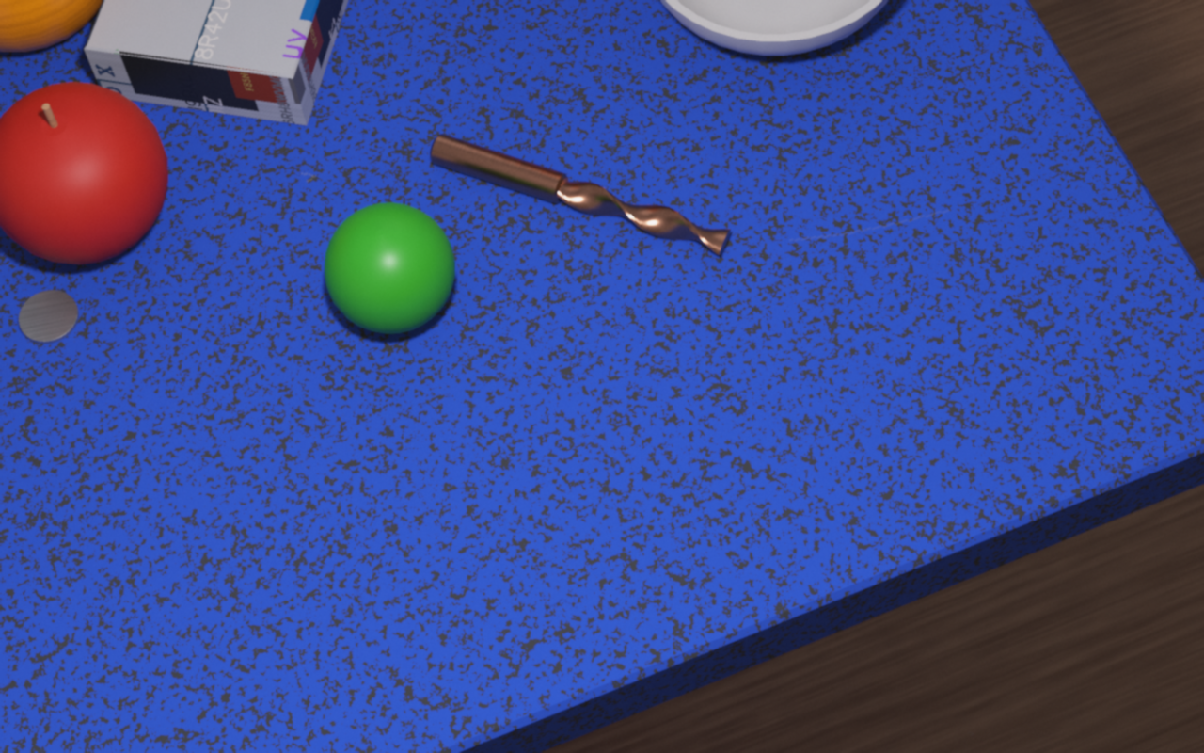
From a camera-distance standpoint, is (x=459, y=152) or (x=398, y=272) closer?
(x=398, y=272)

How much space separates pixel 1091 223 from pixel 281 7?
28.6 cm

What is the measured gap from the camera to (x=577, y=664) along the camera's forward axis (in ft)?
2.413

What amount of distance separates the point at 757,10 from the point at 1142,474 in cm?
21.8

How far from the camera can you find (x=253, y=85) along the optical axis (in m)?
0.825

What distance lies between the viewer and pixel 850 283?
79.5cm

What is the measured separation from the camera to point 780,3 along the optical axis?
2.785 ft

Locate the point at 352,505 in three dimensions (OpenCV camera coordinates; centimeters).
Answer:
(-8.0, 4.1, 76.7)

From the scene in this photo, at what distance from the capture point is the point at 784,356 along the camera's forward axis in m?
0.783

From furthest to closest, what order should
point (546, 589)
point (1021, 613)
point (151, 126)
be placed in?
point (1021, 613)
point (151, 126)
point (546, 589)

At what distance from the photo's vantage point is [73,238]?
0.783m

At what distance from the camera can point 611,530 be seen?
757 millimetres

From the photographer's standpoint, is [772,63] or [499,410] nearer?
[499,410]

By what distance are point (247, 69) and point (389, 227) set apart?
0.093 m

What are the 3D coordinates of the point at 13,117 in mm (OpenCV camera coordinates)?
(-193, -85, 785)

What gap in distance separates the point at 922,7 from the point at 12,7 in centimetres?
31.6

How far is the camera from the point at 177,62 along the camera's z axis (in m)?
0.823
